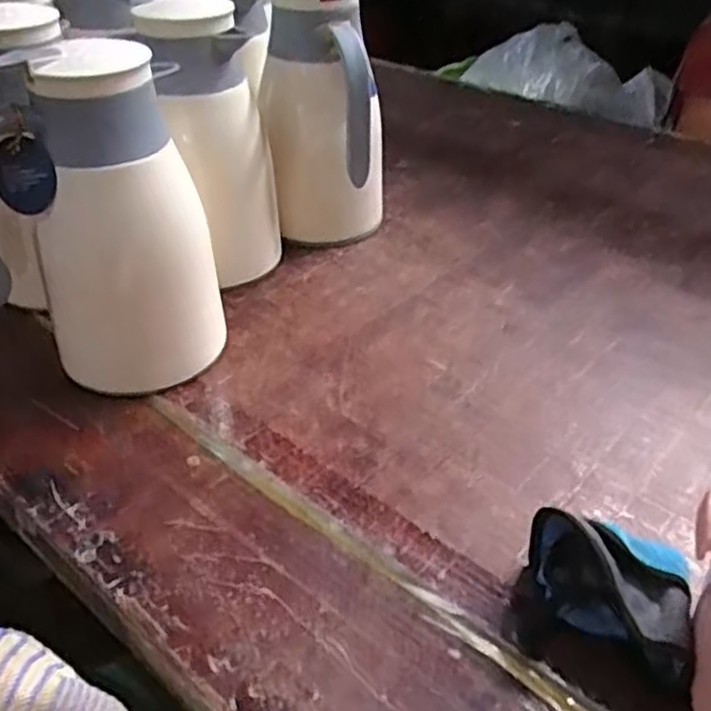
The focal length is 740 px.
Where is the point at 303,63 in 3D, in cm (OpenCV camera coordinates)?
(-5.1, -28.9, 72.3)

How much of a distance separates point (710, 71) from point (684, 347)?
0.798 metres

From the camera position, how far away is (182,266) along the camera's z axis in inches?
24.29

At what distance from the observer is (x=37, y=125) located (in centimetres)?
52.1

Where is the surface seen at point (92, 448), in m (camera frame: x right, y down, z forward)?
(-0.196, 0.069, 0.555)

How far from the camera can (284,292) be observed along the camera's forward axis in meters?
0.722

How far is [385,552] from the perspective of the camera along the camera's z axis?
1.590 feet

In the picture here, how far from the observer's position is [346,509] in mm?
510

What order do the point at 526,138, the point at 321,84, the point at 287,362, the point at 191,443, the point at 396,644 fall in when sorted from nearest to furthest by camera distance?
the point at 396,644
the point at 191,443
the point at 287,362
the point at 321,84
the point at 526,138

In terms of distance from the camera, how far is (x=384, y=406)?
1.940 ft

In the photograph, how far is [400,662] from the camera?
426 mm

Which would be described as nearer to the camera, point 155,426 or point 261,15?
point 155,426

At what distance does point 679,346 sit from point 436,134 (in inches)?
19.45

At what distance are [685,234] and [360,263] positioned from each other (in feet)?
1.204

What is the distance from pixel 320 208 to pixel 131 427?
0.315 metres

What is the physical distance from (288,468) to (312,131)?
0.370 metres

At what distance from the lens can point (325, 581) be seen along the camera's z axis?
46.6 cm

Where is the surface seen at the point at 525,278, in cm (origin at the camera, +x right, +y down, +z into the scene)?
(16.9, -7.7, 74.0)

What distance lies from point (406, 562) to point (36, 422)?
1.029 ft

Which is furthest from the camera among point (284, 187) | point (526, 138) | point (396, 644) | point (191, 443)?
point (526, 138)

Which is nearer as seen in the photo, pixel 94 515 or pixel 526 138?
pixel 94 515

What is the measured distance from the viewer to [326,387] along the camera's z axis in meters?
0.604

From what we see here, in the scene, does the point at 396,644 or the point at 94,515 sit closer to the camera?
the point at 396,644
